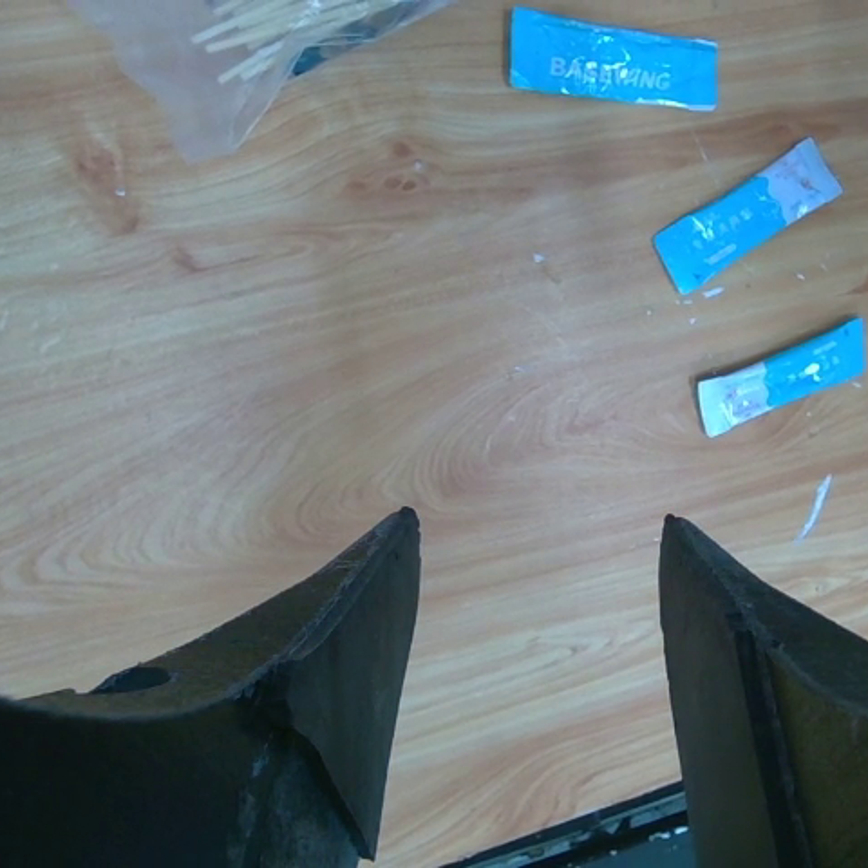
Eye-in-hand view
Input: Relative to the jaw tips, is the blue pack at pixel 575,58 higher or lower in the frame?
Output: higher
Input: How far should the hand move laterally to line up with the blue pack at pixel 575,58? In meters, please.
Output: 0.011 m right
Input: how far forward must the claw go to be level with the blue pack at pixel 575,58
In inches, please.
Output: roughly 7.3 in
